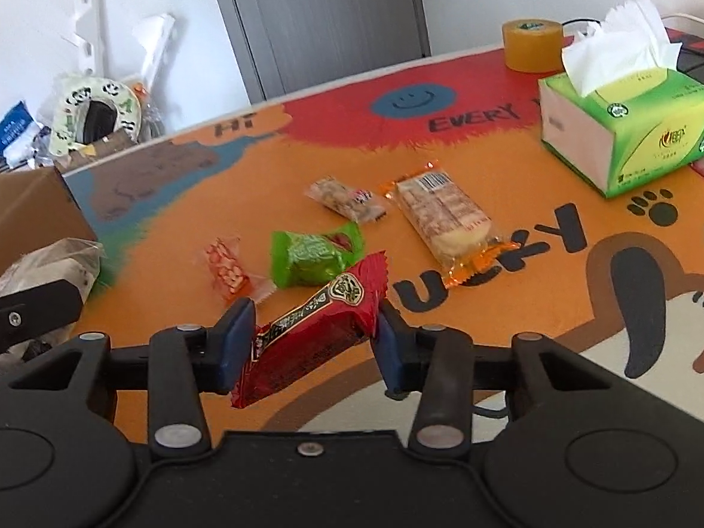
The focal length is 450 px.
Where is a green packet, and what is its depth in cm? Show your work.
Position in the image: (302, 259)
Opposite edges: (271, 262), (363, 250)
Span in pixels = √((363 - 271)² + (262 - 250)²) = 93 px
Real span ≈ 5.7 cm
Distance = focal length × real span / span in pixels = 450 × 5.7 / 93 = 27.6 cm
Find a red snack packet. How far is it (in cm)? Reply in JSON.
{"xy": [339, 318], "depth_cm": 12.3}
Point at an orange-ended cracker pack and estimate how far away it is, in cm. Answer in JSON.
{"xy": [455, 229], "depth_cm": 25.5}
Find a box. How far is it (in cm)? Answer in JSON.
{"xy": [648, 124], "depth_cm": 23.3}
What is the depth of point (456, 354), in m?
0.084
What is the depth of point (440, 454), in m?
0.053
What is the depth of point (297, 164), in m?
0.418
